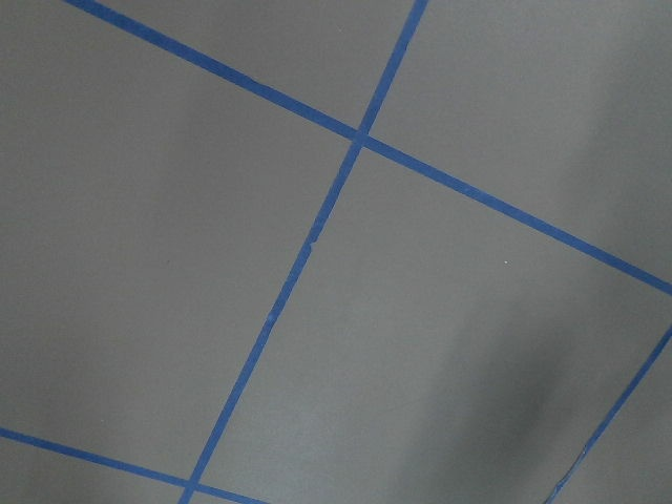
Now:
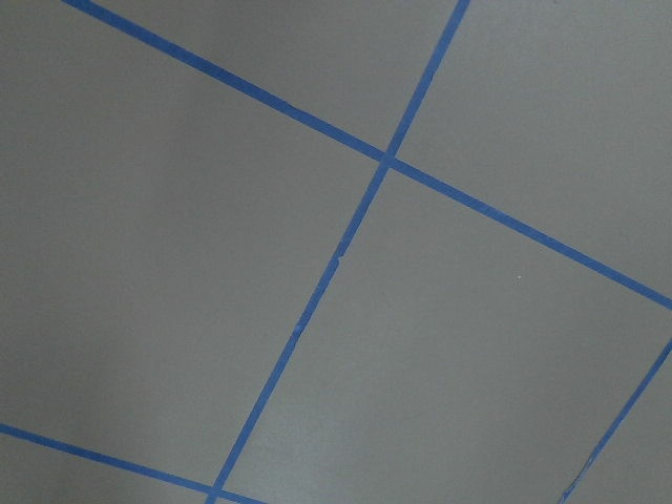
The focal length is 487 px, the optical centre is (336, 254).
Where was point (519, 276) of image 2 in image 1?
[505, 261]
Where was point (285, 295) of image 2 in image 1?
[255, 284]
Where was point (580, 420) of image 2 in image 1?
[572, 411]
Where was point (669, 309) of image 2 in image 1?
[668, 294]
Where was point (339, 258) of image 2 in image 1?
[311, 245]
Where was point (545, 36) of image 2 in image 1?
out of view
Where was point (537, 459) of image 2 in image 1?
[527, 451]
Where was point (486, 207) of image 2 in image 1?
[469, 187]
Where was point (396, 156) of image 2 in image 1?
[369, 134]
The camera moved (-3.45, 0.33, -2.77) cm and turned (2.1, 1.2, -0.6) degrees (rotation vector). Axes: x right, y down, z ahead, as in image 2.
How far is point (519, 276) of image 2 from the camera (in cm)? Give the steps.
Same point in image 1: (505, 261)
Lens distortion: small
Corrected for the turn = (505, 261) rotated by (-2.1, -1.2, 0.6) degrees = (494, 280)
Shift in x = 494 - 519 = -25 px
Pixels from centre = 494 - 336 = 158 px
Depth = (focal length · move right - pixels from centre · move ahead) / shift = (487 · (-3.45) - 158 · (-2.77)) / (-25) = (-1680.15 - (-437.66)) / (-25) = -1242.49 / (-25) = 49.7 cm
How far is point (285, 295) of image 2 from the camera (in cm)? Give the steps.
Same point in image 1: (255, 284)
Lens distortion: small
Corrected for the turn = (255, 284) rotated by (-2.1, -1.2, 0.6) degrees = (244, 301)
Shift in x = 244 - 285 = -41 px
Pixels from centre = 244 - 336 = -92 px
Depth = (focal length · move right - pixels from centre · move ahead) / shift = (487 · (-3.45) - (-92) · (-2.77)) / (-41) = (-1680.15 - 254.84) / (-41) = -1934.99 / (-41) = 47.2 cm
